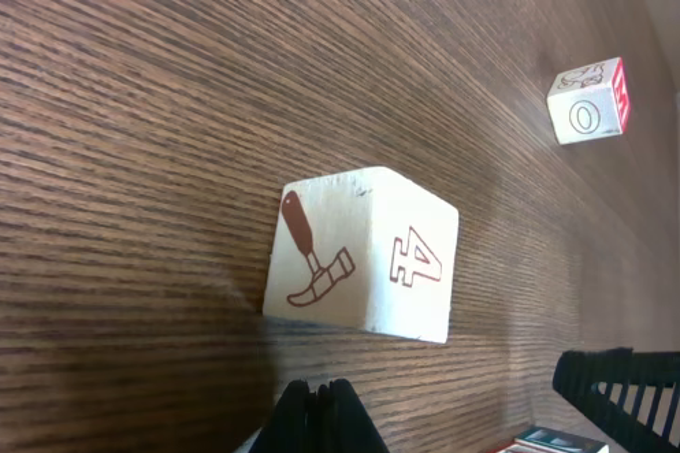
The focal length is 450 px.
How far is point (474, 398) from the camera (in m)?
0.168
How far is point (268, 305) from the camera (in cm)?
9.7
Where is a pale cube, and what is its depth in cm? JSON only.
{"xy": [363, 259], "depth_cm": 8.0}
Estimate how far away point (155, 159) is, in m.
0.082
